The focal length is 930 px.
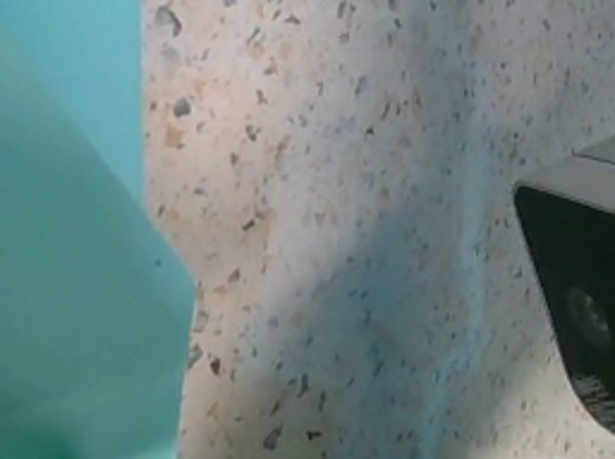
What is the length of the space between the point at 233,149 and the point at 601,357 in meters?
0.060

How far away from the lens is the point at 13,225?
87 mm

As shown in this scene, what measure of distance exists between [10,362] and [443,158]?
0.104m

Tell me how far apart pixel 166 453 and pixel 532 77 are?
129mm

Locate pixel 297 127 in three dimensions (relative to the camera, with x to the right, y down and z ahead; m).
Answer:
(-0.002, -0.014, 0.131)

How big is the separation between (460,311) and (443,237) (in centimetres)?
2.0

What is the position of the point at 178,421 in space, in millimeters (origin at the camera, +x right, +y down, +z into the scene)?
(-16, 24, 117)

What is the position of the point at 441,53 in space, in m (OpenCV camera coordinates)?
(0.023, -0.031, 0.167)

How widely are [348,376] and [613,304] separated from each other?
0.046 meters

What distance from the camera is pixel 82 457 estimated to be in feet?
0.332

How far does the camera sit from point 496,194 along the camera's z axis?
0.200m

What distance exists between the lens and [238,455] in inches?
5.19

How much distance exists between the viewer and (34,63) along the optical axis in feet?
0.286

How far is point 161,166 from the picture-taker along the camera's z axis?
0.108 metres

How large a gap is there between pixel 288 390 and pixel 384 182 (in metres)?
0.038

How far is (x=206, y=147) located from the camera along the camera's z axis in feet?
0.375

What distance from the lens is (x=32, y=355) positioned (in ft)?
0.300

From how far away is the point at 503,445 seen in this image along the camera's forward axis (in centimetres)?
23.0
